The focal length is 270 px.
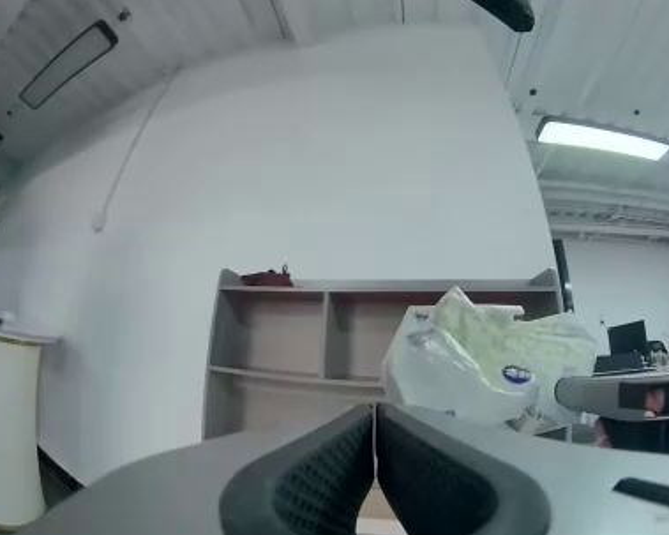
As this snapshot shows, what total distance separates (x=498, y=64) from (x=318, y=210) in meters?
1.78

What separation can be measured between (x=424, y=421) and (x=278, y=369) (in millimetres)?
769

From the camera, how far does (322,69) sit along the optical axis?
1.26m

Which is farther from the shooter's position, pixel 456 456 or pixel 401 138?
pixel 401 138

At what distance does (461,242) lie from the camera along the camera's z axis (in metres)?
0.77

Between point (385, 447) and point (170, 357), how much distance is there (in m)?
1.05

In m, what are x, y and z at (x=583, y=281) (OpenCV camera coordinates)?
(3.402, 0.175, 2.732)

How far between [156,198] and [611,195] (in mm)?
4367

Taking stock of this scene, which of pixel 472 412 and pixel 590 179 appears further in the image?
pixel 590 179

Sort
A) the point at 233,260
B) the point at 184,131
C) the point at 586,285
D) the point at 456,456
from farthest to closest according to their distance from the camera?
the point at 586,285 > the point at 184,131 > the point at 233,260 > the point at 456,456

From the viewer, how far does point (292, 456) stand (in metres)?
0.07

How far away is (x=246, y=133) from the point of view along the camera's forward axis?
120.3 centimetres

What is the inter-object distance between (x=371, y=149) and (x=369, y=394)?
864 millimetres

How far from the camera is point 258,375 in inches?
25.75

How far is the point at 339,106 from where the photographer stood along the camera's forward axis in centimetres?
111.2

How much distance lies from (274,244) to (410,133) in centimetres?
67.7

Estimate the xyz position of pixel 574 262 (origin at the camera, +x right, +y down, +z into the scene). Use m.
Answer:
(3.338, -0.100, 2.848)

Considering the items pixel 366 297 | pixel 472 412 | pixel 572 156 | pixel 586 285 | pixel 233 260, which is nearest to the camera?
pixel 472 412

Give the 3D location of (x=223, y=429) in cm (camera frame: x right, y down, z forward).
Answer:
(-34.4, 47.8, 70.7)

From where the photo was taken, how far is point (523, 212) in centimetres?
75.1

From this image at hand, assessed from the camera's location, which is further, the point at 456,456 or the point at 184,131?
the point at 184,131

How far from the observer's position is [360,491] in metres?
0.09

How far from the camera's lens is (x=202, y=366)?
0.85m
